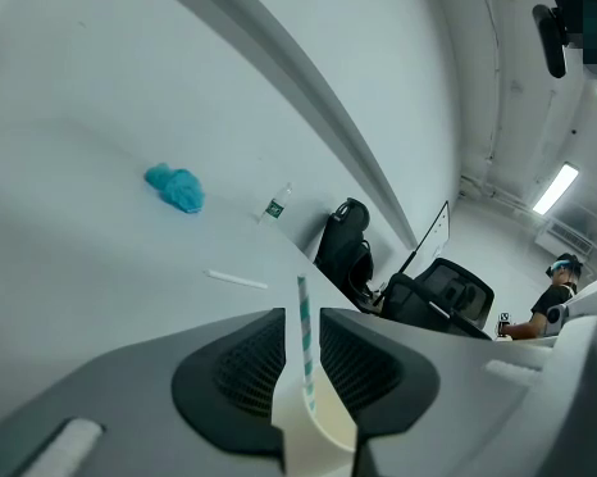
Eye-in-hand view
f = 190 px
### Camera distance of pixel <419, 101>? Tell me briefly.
I'd say 1217 millimetres.

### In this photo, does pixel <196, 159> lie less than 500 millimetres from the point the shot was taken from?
no

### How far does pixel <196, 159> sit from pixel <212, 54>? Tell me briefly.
My estimate is 459 millimetres.

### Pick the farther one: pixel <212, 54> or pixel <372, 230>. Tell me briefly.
That would be pixel <372, 230>.

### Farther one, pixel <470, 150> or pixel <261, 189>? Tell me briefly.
It's pixel <470, 150>.

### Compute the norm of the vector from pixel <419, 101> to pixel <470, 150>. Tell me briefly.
Close to 2085 millimetres.

